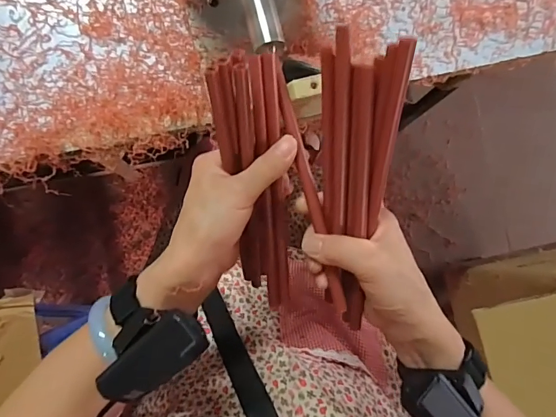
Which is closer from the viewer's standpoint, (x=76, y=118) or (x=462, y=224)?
(x=76, y=118)

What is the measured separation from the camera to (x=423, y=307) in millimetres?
298

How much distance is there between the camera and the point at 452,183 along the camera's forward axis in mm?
1182

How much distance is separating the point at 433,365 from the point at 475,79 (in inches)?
42.80

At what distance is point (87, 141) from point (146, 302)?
6.43 inches

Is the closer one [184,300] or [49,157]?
[184,300]

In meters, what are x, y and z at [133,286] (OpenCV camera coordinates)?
(-0.103, 0.056, 0.294)

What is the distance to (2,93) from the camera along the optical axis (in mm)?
364

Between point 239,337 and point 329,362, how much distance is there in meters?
0.094

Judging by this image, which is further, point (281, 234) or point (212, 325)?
point (212, 325)

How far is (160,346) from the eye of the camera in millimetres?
264

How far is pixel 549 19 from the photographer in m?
0.406

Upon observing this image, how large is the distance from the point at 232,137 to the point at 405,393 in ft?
0.716

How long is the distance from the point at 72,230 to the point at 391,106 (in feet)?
3.477

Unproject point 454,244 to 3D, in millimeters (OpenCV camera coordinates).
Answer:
(497, 102, 1161)

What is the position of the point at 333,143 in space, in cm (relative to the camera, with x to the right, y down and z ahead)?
(3.8, -4.5, 28.5)

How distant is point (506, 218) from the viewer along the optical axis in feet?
3.953

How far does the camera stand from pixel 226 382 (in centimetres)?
37.7

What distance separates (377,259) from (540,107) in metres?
1.163

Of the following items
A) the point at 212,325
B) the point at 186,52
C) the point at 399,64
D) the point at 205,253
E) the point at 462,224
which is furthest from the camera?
the point at 462,224

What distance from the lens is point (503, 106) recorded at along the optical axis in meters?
1.188

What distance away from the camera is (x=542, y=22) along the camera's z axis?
40.6 centimetres

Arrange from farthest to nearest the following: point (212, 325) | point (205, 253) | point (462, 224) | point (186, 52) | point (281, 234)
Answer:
1. point (462, 224)
2. point (212, 325)
3. point (186, 52)
4. point (281, 234)
5. point (205, 253)
